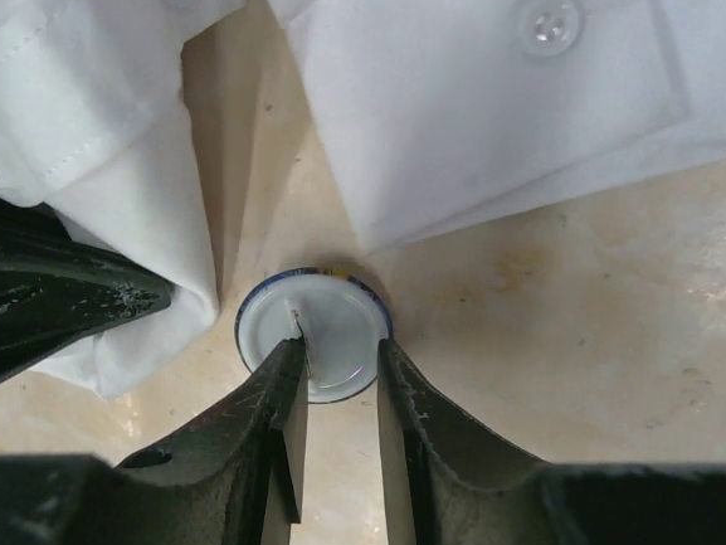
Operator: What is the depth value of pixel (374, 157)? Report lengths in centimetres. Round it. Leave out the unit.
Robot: 13
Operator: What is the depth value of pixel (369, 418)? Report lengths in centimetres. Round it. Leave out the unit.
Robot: 16
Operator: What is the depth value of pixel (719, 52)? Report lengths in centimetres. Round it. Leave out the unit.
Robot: 10
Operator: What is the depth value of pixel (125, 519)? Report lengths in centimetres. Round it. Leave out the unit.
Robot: 4
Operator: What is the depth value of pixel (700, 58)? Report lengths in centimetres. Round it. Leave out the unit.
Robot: 10
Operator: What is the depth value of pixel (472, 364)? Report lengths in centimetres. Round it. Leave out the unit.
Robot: 14
